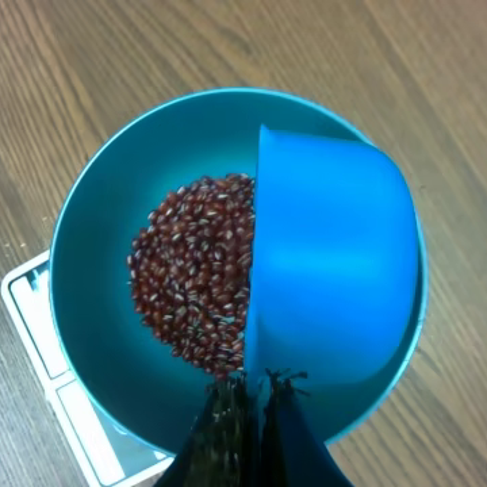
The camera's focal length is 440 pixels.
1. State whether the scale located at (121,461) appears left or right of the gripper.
left
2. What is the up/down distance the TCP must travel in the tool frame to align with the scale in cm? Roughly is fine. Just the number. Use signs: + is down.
16
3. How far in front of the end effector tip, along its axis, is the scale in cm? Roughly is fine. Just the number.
11
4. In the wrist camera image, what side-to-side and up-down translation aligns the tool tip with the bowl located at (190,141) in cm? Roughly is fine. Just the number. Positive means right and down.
-4, -2
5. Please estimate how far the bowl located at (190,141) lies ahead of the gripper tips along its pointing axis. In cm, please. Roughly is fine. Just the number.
16
